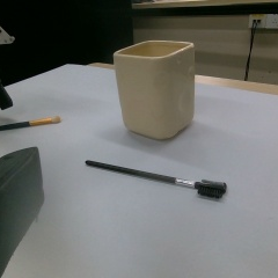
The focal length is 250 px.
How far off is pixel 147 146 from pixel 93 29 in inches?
41.77

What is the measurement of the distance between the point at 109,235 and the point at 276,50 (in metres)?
1.452

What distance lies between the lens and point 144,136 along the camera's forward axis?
1.140 feet

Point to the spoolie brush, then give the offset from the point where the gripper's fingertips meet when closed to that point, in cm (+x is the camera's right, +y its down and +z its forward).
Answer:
(157, 176), offset (0.9, 3.4, 15.5)

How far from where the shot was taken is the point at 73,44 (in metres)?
1.132

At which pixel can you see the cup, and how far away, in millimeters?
[157,87], 286 millimeters

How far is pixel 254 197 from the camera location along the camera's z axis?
0.232 m

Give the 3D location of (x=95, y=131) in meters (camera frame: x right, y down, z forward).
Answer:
(-0.064, -0.011, 0.374)

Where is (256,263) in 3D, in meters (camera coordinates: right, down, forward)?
(0.084, 0.090, 0.179)

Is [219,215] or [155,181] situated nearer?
[219,215]

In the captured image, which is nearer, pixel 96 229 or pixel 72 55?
pixel 96 229

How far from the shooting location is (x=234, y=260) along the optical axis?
0.601 feet

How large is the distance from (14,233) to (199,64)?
1669 millimetres

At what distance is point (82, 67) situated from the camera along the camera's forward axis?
693 millimetres

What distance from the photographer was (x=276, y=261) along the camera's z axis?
179 millimetres

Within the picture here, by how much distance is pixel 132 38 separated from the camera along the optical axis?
4.836 ft

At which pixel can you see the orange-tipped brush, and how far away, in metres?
[12, 125], 0.411 metres

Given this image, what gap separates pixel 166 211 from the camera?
0.757 ft

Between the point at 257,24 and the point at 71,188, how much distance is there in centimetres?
140.1

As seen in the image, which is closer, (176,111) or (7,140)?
(176,111)
